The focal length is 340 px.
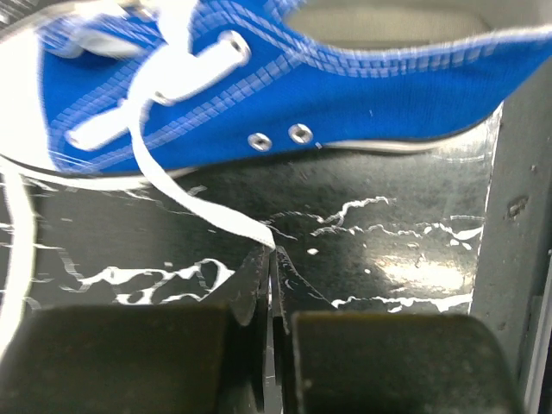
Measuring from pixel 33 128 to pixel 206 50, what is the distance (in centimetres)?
9.9

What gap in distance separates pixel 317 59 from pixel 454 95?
48mm

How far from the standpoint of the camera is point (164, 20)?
10.8 cm

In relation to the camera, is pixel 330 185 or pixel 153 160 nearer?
pixel 153 160

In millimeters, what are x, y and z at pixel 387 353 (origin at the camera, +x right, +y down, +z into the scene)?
(11, 14, 32)

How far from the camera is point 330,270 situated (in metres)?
0.18

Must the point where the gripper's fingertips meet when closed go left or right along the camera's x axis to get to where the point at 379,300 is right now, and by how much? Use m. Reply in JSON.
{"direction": "right", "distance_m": 0.055}

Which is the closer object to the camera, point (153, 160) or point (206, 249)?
point (153, 160)

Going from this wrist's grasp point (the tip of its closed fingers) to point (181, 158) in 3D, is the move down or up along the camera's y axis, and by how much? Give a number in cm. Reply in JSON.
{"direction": "up", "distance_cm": 4.2}

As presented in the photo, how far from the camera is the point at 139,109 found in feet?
0.42

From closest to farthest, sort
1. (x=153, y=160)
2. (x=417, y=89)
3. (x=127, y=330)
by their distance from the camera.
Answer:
(x=127, y=330)
(x=417, y=89)
(x=153, y=160)

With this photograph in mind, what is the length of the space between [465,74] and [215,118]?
0.283 feet

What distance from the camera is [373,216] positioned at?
0.17 meters

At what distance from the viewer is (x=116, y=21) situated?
0.13 meters

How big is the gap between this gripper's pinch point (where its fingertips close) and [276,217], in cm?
3.4

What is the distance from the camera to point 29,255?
0.21 metres

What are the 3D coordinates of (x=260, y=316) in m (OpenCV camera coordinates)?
(-0.004, 0.023, 0.074)

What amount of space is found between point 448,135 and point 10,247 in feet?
0.84

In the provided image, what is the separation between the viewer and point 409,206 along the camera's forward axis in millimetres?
168

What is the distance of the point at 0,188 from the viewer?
0.21 metres

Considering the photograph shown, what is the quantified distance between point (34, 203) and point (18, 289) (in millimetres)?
58

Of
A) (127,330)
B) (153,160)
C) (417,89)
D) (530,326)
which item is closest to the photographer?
(127,330)

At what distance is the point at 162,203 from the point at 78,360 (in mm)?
167

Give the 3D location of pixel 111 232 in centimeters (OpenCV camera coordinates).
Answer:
(-9.8, 1.3, 19.8)

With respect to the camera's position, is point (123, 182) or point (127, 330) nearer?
point (127, 330)

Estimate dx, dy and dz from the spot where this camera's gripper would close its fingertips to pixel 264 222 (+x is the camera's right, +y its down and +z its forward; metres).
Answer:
(-0.005, -0.012, 0.032)

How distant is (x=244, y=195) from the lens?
182 millimetres
